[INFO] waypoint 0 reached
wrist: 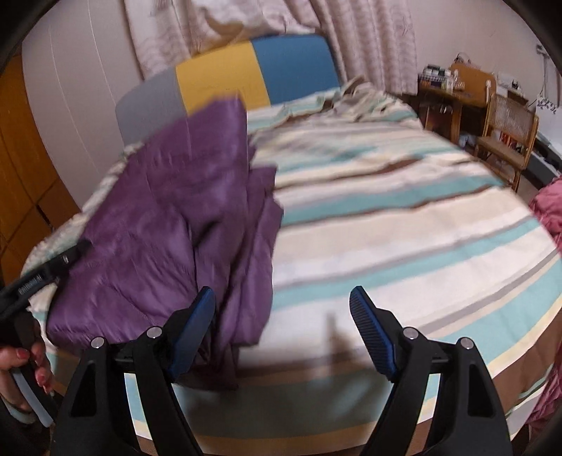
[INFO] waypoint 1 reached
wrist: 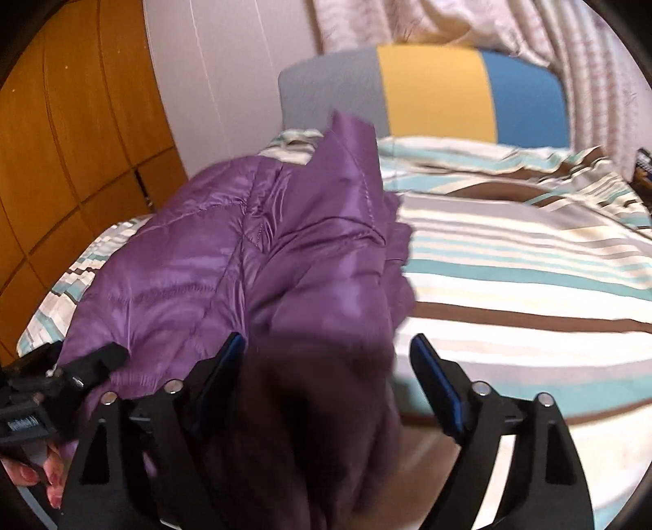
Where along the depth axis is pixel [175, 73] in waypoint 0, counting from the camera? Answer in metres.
Depth: 0.708 meters.

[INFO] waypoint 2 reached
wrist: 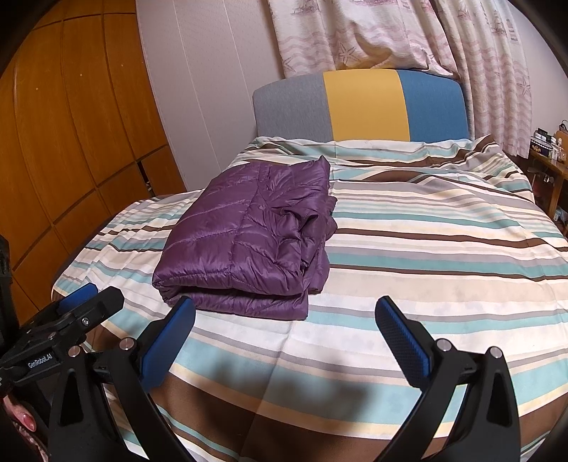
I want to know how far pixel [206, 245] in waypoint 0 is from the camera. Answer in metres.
0.153 meters, roughly.

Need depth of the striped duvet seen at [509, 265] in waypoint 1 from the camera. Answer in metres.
Maybe 0.203 meters.

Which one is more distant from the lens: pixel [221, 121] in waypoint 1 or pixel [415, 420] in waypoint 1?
I think pixel [221, 121] in waypoint 1.

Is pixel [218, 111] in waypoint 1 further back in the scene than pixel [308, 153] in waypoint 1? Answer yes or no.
yes

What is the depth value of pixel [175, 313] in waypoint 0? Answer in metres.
0.084 meters, roughly.

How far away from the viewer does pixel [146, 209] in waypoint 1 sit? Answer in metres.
Approximately 1.145 meters.

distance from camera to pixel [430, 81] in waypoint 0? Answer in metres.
Close to 0.881 meters.

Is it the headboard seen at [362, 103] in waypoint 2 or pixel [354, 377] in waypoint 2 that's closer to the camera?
pixel [354, 377] in waypoint 2

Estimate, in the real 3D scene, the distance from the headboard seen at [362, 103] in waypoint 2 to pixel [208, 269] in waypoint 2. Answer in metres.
roughly 0.992 meters

